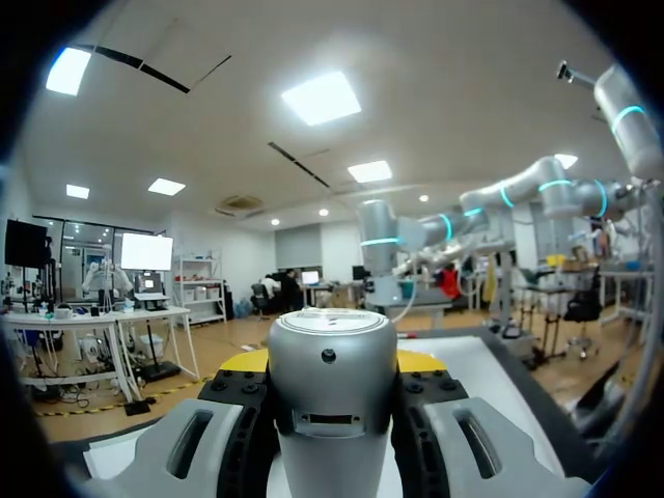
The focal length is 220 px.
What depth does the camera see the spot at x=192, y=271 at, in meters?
approximately 4.161 meters
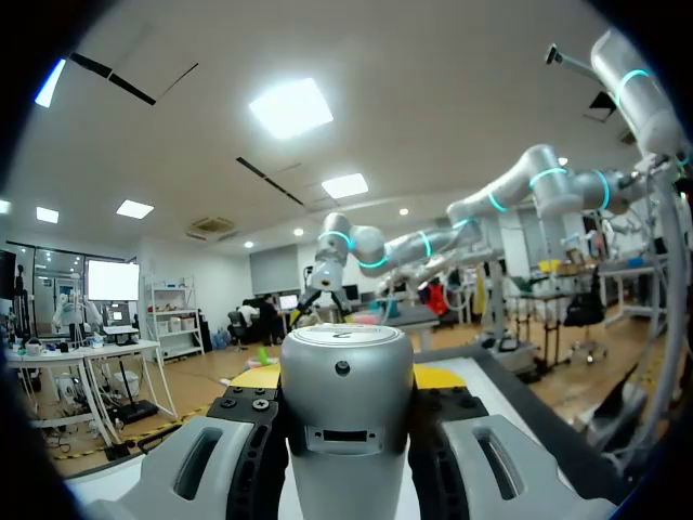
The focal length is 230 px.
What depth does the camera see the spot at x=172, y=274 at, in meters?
approximately 3.794 meters
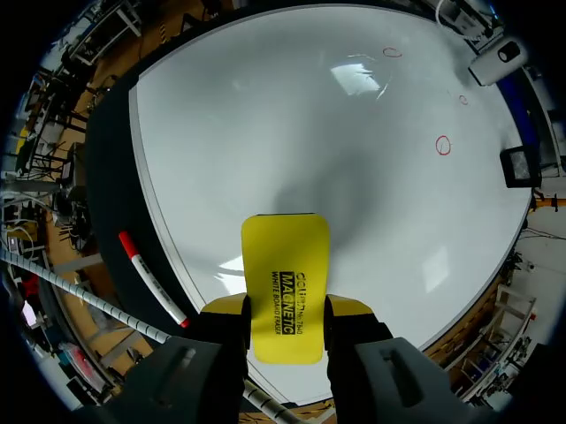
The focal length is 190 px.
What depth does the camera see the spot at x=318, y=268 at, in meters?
approximately 0.093 meters
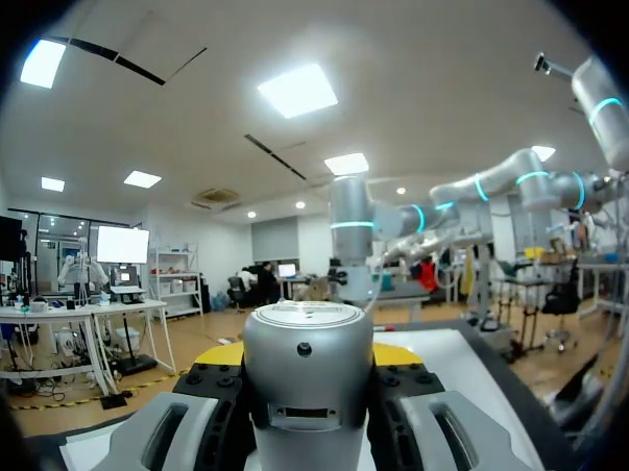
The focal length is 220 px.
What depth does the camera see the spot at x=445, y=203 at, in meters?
approximately 0.687 meters
